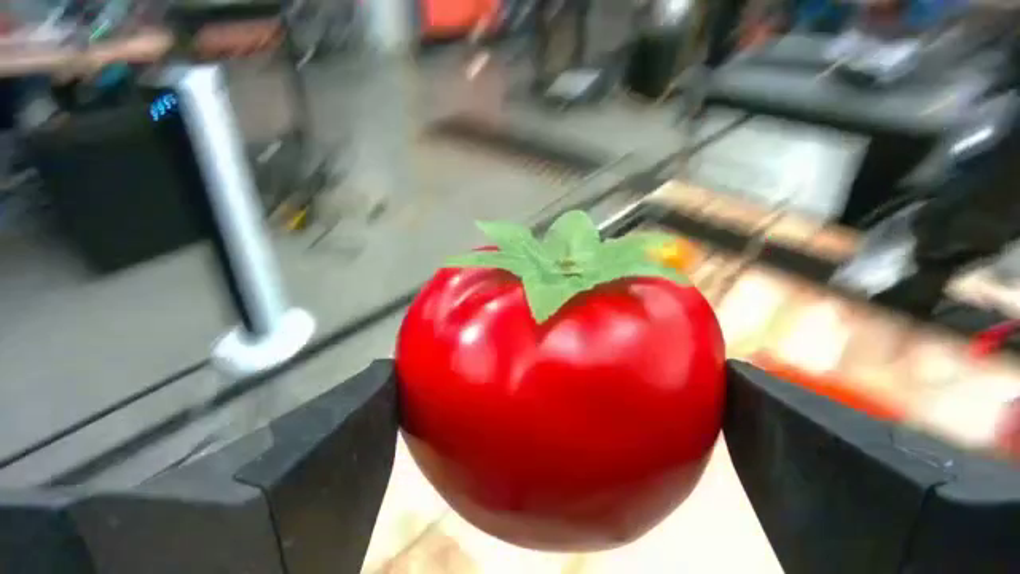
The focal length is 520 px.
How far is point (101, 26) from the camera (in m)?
2.285
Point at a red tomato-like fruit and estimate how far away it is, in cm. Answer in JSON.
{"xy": [561, 401], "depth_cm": 8.6}
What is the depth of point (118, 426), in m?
1.507
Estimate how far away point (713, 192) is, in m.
0.876
